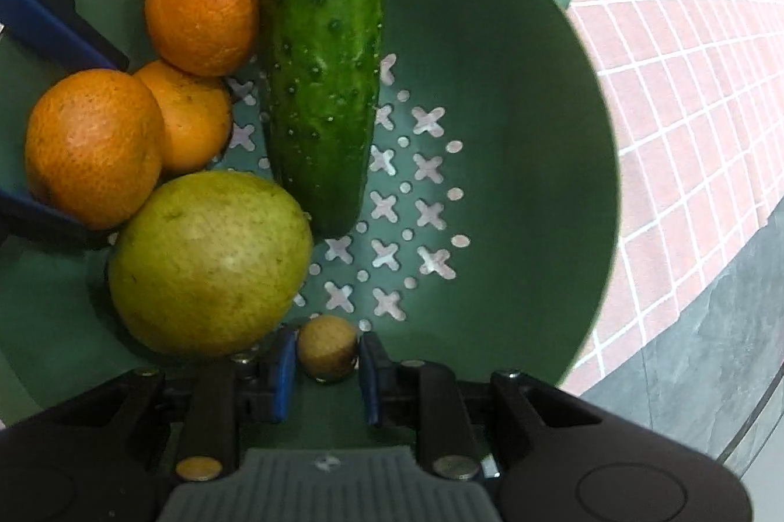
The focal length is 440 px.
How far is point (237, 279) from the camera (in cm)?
11.5
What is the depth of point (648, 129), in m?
0.198
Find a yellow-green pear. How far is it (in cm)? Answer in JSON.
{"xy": [210, 263], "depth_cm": 11.3}
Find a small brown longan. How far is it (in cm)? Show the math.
Location: (328, 346)
Opposite edges: (326, 383), (328, 314)
Apparent size = sqrt((328 - 326)**2 + (383 - 314)**2) = 69 px
Real size ~ 2.2 cm
Distance = focal length * real size / apparent size = 440 * 2.2 / 69 = 14.0 cm
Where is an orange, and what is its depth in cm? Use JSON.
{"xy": [93, 147], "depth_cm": 9.9}
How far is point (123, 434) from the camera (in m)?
0.063
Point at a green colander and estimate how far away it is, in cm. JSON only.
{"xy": [540, 91], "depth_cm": 12.5}
